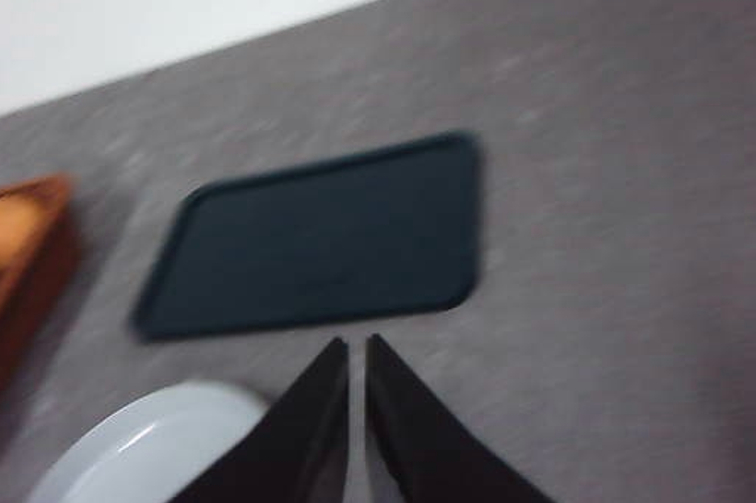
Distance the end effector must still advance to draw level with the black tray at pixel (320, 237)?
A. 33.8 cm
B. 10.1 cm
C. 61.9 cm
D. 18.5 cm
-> A. 33.8 cm
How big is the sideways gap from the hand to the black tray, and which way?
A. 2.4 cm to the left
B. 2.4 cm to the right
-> A. 2.4 cm to the left
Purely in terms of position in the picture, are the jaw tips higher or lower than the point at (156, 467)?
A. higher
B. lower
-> A. higher
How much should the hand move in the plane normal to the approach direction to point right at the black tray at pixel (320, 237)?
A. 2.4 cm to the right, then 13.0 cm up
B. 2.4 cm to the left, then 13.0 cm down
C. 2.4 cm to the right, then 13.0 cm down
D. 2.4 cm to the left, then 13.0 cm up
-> B. 2.4 cm to the left, then 13.0 cm down
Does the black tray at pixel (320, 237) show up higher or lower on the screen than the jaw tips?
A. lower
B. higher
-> B. higher
